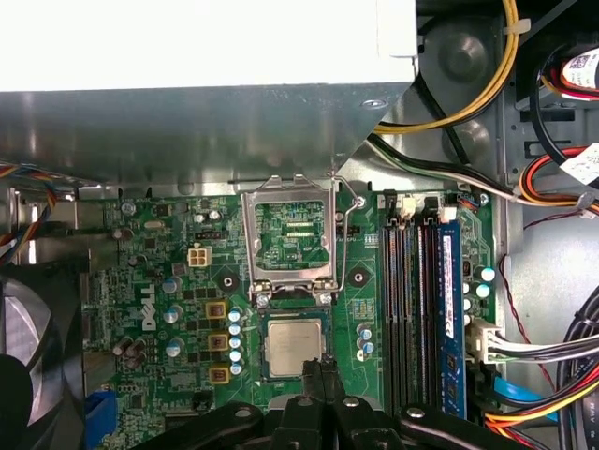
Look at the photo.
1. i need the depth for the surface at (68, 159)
139 mm from the camera.
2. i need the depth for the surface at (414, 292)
216 mm from the camera.
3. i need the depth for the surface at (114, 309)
212 mm from the camera.
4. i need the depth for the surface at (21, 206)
173 mm from the camera.
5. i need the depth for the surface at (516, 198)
204 mm from the camera.
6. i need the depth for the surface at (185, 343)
214 mm from the camera.
